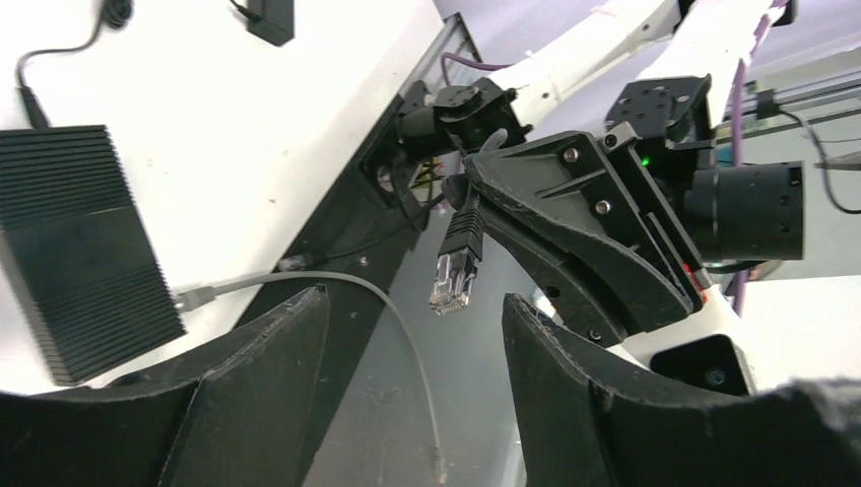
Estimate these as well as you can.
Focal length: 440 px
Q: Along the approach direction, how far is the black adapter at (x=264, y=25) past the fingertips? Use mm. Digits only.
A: 309
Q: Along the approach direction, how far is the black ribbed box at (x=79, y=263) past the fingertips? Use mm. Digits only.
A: 64
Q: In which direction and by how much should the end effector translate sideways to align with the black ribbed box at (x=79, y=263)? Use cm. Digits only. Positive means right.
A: -19.1
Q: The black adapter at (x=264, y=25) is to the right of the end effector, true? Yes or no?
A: no
